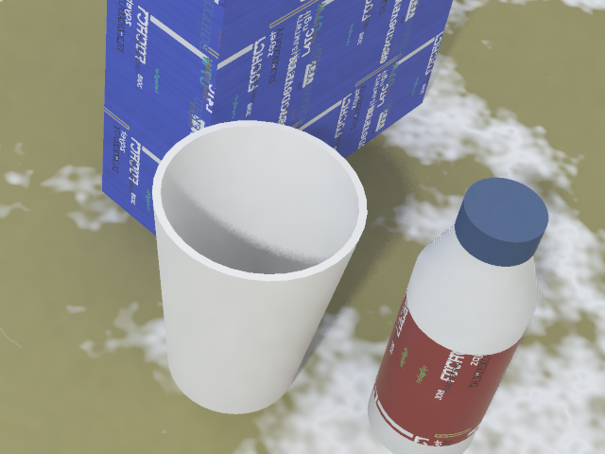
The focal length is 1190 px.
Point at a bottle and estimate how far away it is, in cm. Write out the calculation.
Location: (459, 322)
Edges: (402, 298), (520, 340)
Span in the image = √((520 - 402)² + (340 - 298)²) = 125 px
Real span ≈ 4.6 cm
Depth = focal length × real span / span in the image = 1190 × 4.6 / 125 = 43.8 cm
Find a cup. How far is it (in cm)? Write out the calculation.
Location: (252, 226)
Edges: (252, 121), (278, 398)
Span in the image = √((278 - 252)² + (398 - 121)²) = 278 px
Real span ≈ 11.9 cm
Depth = focal length × real span / span in the image = 1190 × 11.9 / 278 = 50.9 cm
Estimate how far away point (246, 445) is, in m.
0.486
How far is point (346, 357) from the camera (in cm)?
52.2
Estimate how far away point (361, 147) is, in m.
0.611
